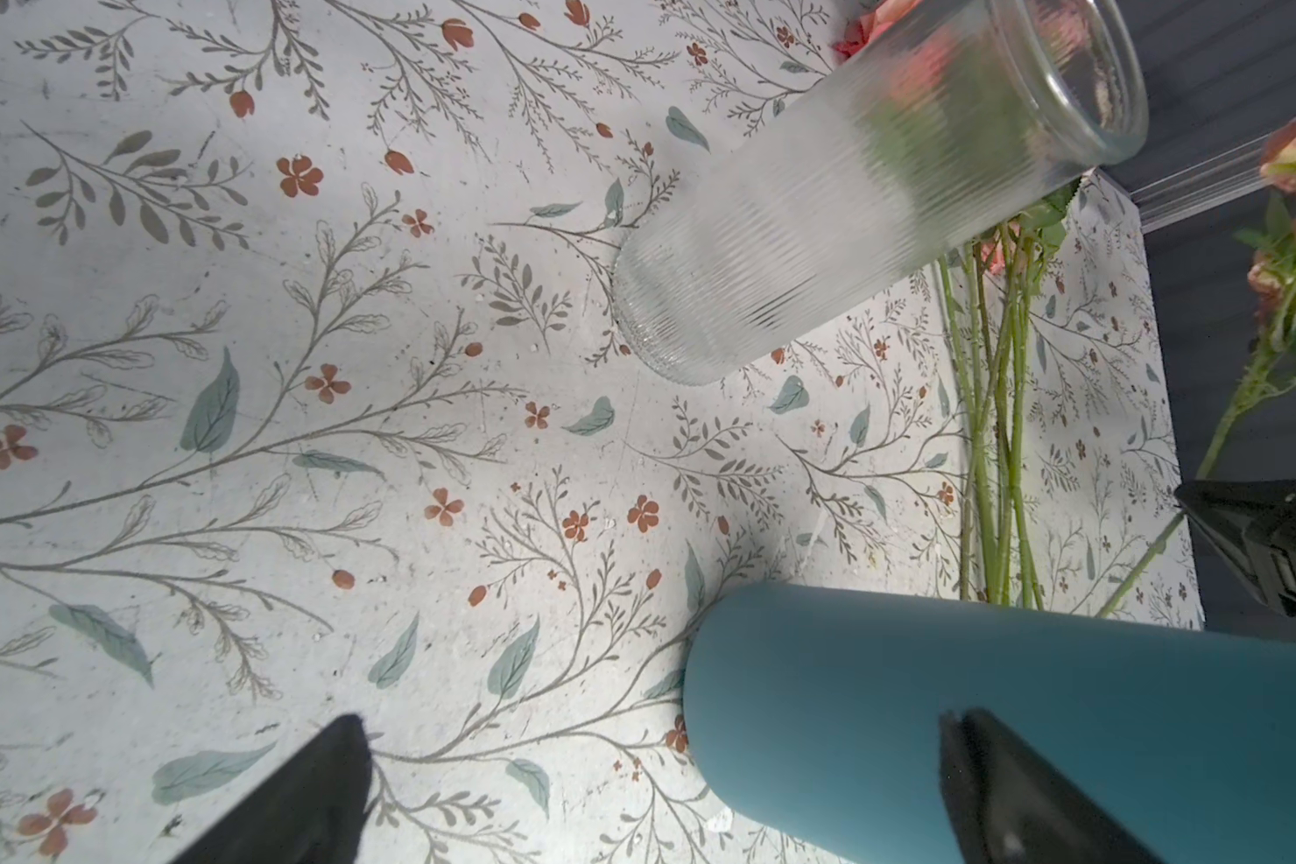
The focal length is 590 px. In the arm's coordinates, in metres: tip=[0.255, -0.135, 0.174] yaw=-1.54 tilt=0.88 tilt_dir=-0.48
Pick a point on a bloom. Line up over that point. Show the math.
Bloom: pixel (59, 814)
Where the gripper would land: (439, 655)
Gap right in the image ~ -0.101 m
Gap up in the image ~ -0.034 m
Image right, in the arm's axes = (cos(yaw), sin(yaw)) = (cos(-1.54), sin(-1.54)) = (0.031, -1.000)
Image up, in the arm's axes = (-sin(yaw), cos(yaw)) = (1.000, 0.031)
Move = gap right * image right + gap up * image up = -0.101 * (0.031, -1.000) + (-0.034) * (1.000, 0.031) = (-0.037, 0.100) m
Goal = tip + move = (0.255, -0.135) + (-0.037, 0.100) = (0.218, -0.035) m
Length of the move = sqrt((-0.037)**2 + 0.100**2) = 0.107 m
Already lined up (within 0.02 m)? 0.107 >= 0.02, so no
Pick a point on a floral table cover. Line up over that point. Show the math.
Floral table cover: pixel (258, 453)
Where the gripper would land: (439, 655)
Gap right in the image ~ -0.068 m
Gap up in the image ~ 0.067 m
Image right, in the arm's axes = (cos(yaw), sin(yaw)) = (cos(-1.54), sin(-1.54)) = (0.031, -1.000)
Image up, in the arm's axes = (-sin(yaw), cos(yaw)) = (1.000, 0.031)
Move = gap right * image right + gap up * image up = -0.068 * (0.031, -1.000) + 0.067 * (1.000, 0.031) = (0.065, 0.070) m
Goal = tip + move = (0.255, -0.135) + (0.065, 0.070) = (0.320, -0.065) m
Length of the move = sqrt(0.065**2 + 0.070**2) = 0.096 m
Already lined up (within 0.02 m)? 0.096 >= 0.02, so no
